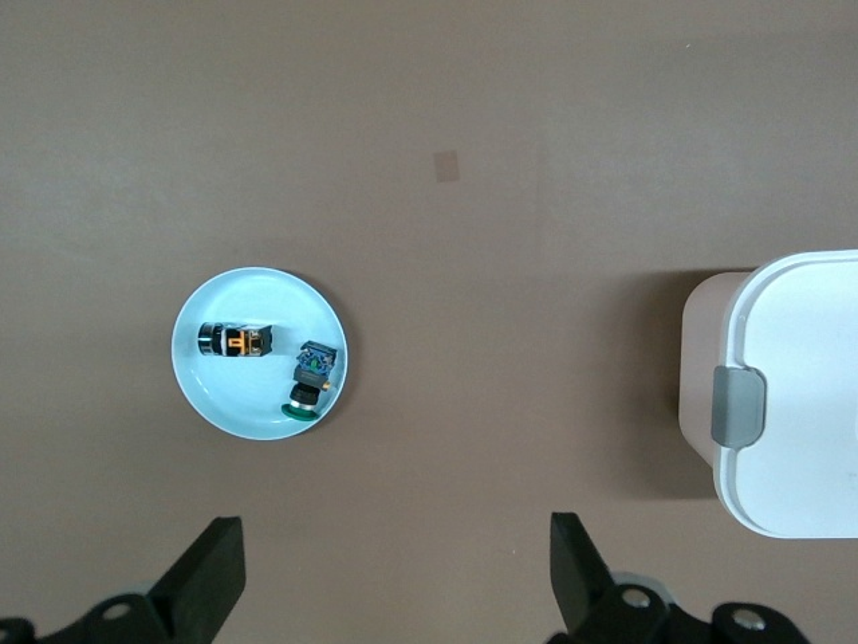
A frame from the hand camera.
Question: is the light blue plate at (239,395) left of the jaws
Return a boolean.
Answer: True

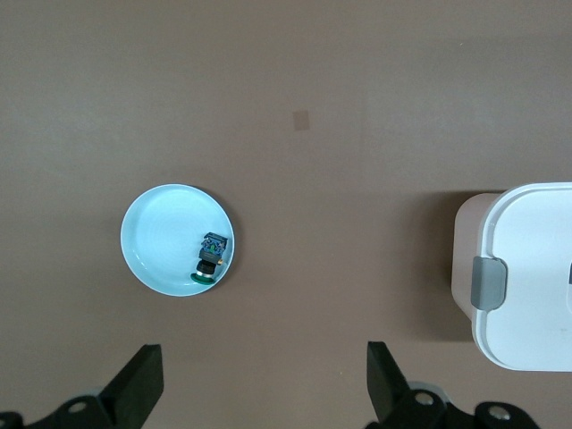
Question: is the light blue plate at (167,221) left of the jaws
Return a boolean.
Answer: True

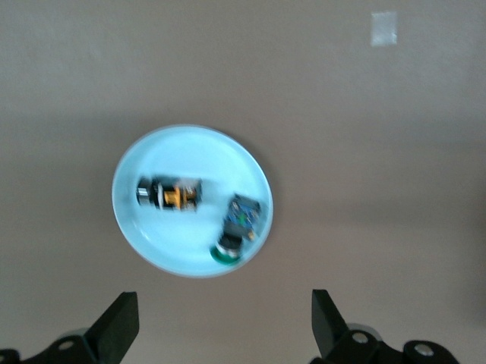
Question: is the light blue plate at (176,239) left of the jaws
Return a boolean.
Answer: True

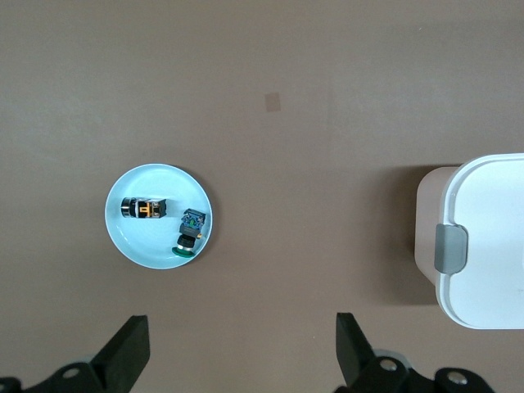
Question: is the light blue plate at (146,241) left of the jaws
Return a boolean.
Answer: True

